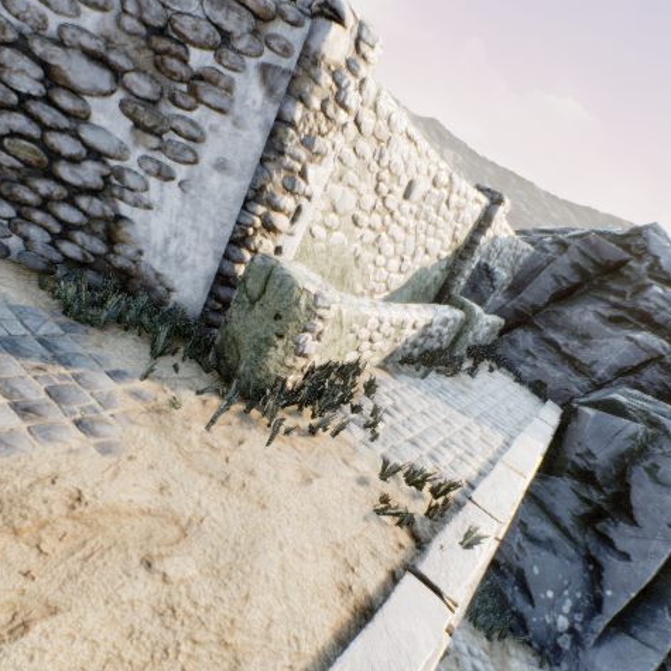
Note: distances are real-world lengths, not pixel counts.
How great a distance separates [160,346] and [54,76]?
7.84 ft

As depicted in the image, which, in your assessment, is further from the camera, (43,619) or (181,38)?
(181,38)

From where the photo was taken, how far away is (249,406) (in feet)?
12.6

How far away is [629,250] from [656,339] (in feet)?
10.9

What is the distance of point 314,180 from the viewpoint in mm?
4460

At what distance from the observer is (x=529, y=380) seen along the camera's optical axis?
10.6 metres

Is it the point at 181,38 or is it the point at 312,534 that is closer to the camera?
the point at 312,534

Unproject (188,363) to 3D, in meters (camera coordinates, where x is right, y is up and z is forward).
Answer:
(-1.36, -0.28, 4.20)

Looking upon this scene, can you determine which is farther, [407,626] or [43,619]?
[407,626]

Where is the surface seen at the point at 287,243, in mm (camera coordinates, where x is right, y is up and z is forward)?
(-478, 894, 4642)

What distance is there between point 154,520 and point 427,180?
578cm

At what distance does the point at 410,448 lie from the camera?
15.5 ft

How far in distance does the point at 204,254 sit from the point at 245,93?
55.7 inches

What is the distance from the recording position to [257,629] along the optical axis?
6.90 ft

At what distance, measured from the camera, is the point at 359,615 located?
8.03 feet

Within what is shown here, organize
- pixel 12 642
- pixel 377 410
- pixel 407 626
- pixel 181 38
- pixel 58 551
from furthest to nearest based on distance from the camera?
pixel 377 410 > pixel 181 38 > pixel 407 626 > pixel 58 551 > pixel 12 642

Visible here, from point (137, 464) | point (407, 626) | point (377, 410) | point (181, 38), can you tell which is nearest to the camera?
point (407, 626)

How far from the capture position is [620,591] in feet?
24.1

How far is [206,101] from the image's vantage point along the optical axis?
4074 mm

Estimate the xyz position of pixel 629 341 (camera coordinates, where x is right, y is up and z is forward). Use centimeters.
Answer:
(622, -16, 951)

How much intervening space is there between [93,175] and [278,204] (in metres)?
1.66

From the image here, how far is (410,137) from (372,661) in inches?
215

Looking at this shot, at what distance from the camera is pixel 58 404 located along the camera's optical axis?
9.63 feet
